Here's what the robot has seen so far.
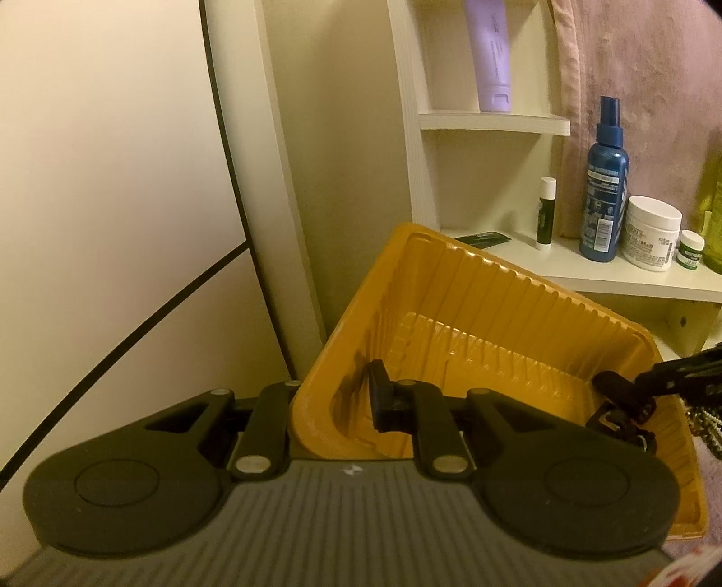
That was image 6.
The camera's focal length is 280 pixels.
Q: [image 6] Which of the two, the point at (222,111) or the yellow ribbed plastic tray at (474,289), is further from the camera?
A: The point at (222,111)
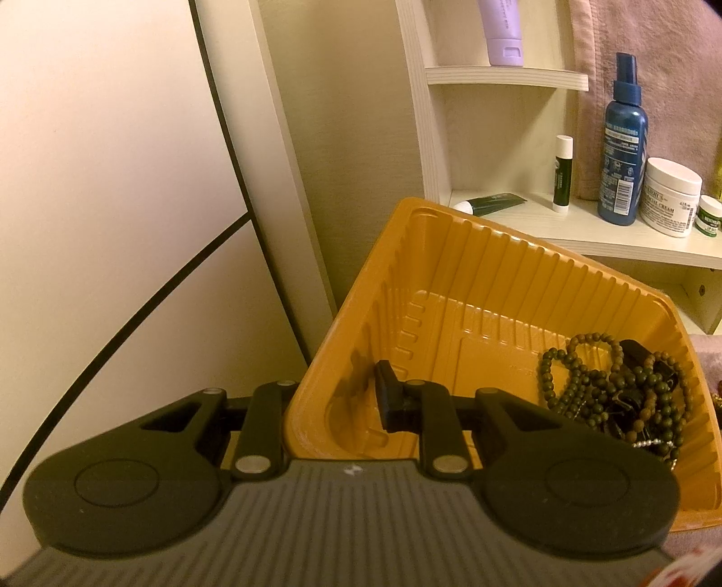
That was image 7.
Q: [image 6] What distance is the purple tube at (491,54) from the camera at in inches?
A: About 7.0 inches
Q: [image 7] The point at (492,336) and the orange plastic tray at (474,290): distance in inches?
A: About 1.6 inches
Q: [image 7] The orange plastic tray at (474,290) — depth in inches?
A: About 9.4 inches
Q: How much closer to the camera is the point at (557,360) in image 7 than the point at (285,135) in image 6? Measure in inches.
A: 5.0 inches
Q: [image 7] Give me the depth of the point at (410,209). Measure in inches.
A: About 8.6 inches
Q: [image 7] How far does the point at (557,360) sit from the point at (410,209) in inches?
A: About 6.9 inches
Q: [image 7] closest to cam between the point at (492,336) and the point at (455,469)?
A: The point at (455,469)
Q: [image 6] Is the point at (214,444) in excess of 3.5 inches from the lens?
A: Nope
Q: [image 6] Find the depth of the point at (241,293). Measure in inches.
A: About 15.2 inches
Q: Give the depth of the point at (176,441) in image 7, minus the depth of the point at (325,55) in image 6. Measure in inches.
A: -8.5 inches
